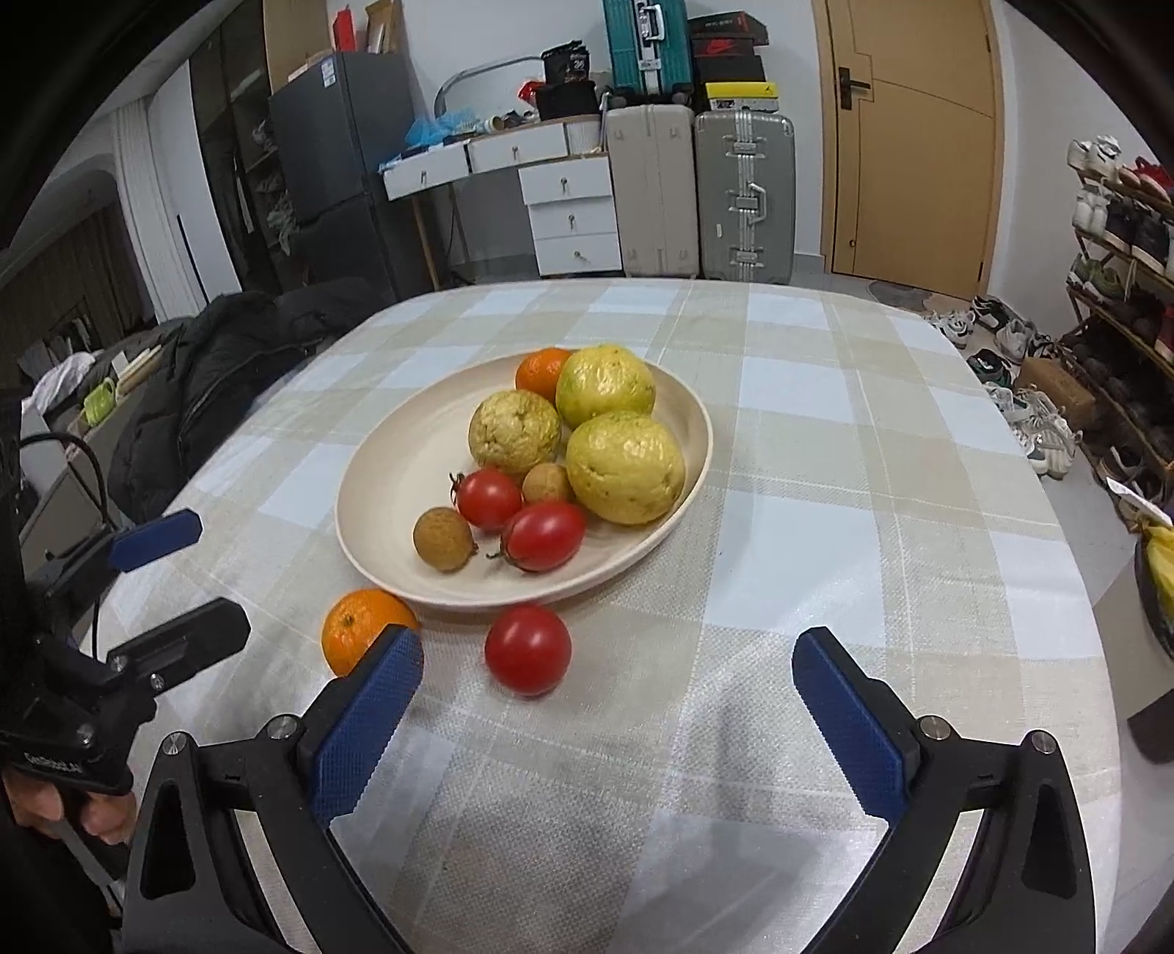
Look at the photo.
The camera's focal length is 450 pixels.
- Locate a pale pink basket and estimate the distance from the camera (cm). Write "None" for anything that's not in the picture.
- None
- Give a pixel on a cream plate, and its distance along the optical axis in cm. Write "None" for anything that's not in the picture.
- (x=397, y=470), 24.6 centimeters
